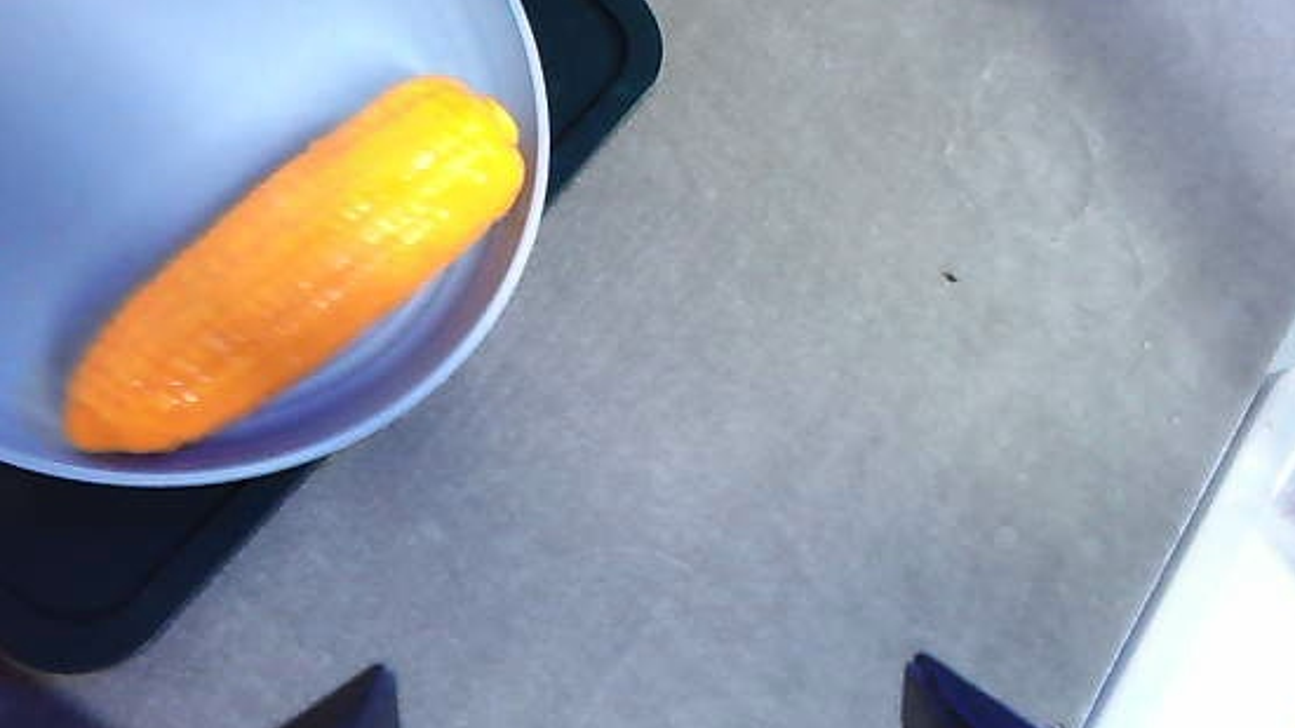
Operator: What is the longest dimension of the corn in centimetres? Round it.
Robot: 13 centimeters
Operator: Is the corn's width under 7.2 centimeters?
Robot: yes
